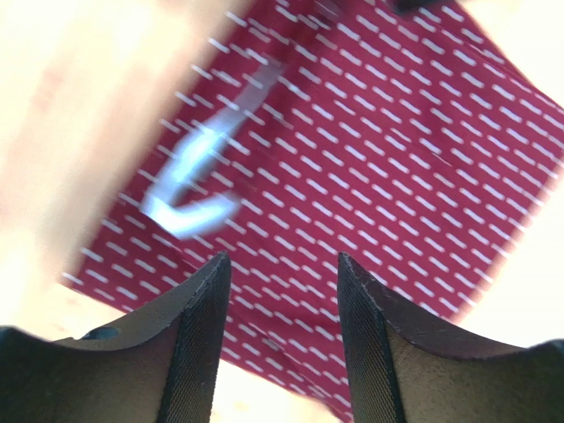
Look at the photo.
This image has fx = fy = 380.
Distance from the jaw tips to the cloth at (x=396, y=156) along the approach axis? 9.7 centimetres
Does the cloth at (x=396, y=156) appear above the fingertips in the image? yes
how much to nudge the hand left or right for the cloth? 6.8 centimetres right
